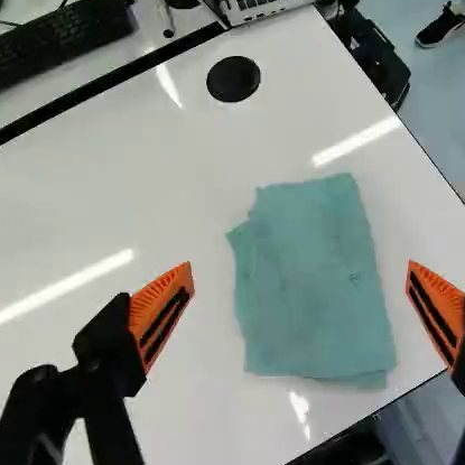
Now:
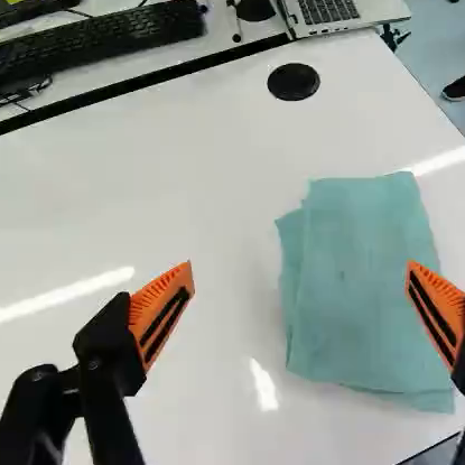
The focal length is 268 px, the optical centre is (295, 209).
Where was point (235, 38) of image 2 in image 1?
[167, 33]
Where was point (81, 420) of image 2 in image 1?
[81, 421]
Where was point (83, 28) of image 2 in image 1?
[8, 43]
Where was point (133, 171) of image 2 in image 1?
[86, 197]
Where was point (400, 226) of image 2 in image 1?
[340, 228]
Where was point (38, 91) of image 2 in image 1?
out of view
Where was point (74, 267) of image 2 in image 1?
[49, 297]
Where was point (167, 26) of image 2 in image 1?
[93, 28]
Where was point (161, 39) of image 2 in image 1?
[90, 43]
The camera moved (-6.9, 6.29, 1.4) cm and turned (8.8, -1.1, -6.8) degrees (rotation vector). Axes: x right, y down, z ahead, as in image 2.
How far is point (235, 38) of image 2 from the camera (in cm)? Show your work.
In image 1: (167, 33)
Lens distortion: small
With the camera's turn undone = (167, 33) rotated by (-8.8, 1.1, 6.8) degrees = (201, 76)
Shift in y = 76 - 38 = 38 px
Pixels from centre = 76 - 209 = -133 px
Depth = (focal length * move down - pixels from centre * move ahead) / shift = (268 * 6.29 - (-133) * 1.4) / 38 = (1685.72 - (-186.2)) / 38 = 1871.92 / 38 = 49.3 cm
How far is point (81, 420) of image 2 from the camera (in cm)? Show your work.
In image 1: (81, 421)
Lens distortion: too large to triangulate
Depth: about 26.2 cm
